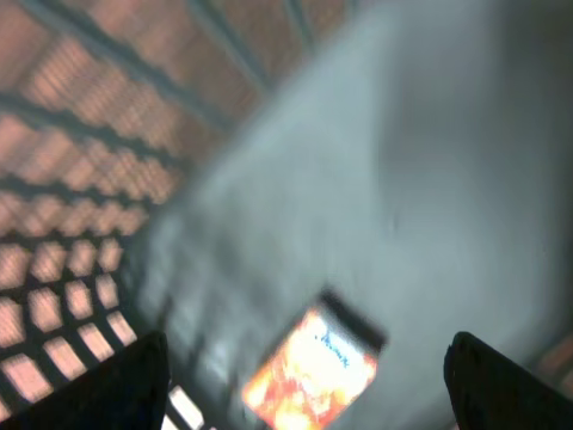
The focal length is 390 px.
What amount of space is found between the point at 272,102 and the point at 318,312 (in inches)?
5.70

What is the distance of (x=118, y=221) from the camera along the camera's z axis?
0.859 feet

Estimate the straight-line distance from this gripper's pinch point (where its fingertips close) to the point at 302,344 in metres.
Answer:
0.154

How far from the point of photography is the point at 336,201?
10.21 inches

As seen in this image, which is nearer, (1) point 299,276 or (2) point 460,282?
(2) point 460,282

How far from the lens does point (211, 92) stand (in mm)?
215

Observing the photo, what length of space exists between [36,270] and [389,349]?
0.220 meters

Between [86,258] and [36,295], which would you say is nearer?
[36,295]

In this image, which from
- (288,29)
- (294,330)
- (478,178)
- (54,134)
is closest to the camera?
(54,134)

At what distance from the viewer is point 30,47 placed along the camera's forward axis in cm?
13.6

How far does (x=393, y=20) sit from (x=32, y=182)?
0.766 feet

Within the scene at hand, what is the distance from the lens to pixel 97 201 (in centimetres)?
23.3

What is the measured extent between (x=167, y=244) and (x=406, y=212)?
0.169m

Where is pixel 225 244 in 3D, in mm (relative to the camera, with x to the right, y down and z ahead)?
(-44, 21, 280)

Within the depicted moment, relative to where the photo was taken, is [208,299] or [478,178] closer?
[478,178]

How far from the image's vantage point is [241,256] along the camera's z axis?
276mm

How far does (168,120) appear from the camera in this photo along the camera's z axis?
0.693 feet

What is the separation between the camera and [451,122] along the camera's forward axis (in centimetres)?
24.5

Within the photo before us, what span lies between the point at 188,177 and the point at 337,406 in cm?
17.7

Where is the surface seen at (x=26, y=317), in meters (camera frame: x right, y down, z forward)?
(-0.139, 0.055, 0.213)

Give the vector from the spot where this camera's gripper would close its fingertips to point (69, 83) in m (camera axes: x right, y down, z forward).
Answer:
(-0.089, -0.086, 0.061)

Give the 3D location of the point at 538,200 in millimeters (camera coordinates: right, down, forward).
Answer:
(155, -9, 229)

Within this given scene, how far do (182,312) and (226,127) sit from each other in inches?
5.37

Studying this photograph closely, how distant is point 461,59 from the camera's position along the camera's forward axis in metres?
0.246

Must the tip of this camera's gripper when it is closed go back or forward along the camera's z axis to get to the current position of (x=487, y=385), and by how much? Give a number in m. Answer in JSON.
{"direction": "back", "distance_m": 0.022}

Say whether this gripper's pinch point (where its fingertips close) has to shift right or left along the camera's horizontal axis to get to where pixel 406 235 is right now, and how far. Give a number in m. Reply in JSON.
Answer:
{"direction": "right", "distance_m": 0.074}

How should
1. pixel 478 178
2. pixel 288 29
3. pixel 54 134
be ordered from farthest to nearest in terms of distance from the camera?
pixel 478 178 → pixel 288 29 → pixel 54 134
